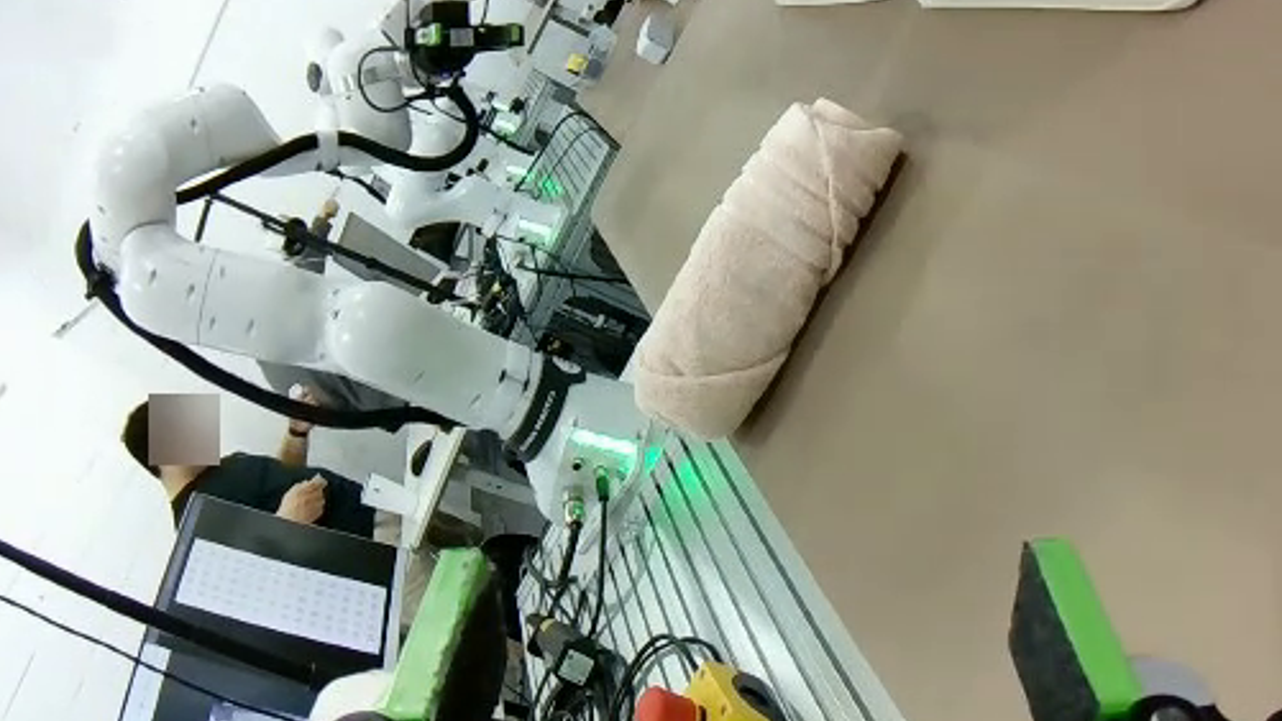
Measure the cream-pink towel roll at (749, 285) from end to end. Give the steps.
Real span: about 21.4 cm
Endpoints: (674, 425), (845, 110)
Span in pixels = sqrt((845 - 674)^2 + (425 - 110)^2) = 358 px
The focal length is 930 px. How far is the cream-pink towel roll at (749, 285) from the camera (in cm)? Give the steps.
Depth = focal length * real span / span in pixels = 930 * 21.4 / 358 = 55.6 cm
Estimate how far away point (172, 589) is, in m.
1.039
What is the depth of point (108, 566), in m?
2.981
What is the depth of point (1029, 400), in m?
0.380
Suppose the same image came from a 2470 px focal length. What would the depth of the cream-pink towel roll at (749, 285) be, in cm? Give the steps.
Depth = focal length * real span / span in pixels = 2470 * 21.4 / 358 = 147.6 cm
